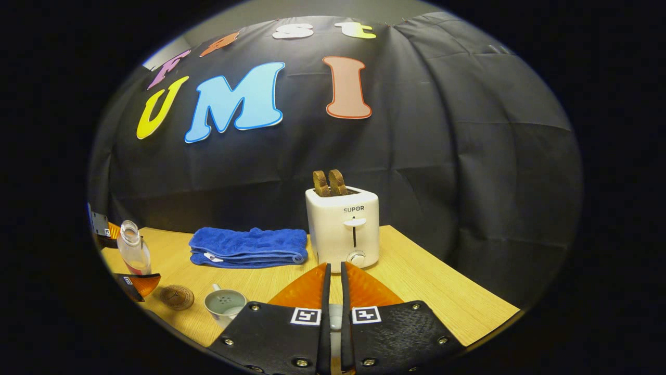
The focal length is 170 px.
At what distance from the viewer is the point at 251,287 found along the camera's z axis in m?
0.235

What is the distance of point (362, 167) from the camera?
52.4cm

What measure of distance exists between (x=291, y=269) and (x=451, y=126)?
0.646 metres

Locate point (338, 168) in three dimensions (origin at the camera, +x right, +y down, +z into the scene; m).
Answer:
(0.017, -0.082, 0.511)

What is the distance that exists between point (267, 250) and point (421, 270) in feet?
1.067

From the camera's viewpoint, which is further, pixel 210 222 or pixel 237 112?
pixel 210 222

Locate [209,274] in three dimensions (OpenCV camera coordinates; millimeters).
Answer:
(-270, 203, 246)

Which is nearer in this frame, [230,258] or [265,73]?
[230,258]

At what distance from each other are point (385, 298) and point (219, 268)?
1.240 feet

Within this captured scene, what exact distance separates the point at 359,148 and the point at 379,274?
1.351 feet

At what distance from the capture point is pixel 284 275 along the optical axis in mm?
288

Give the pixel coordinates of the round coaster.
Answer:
(177, 297)

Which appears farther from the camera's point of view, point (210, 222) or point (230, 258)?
point (210, 222)

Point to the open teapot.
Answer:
(225,303)

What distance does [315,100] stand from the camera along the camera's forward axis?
456mm

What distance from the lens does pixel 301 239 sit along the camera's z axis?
1.373ft

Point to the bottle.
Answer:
[133, 252]

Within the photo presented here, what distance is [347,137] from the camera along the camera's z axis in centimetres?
50.1

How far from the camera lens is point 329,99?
466mm

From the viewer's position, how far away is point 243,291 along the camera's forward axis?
0.216m
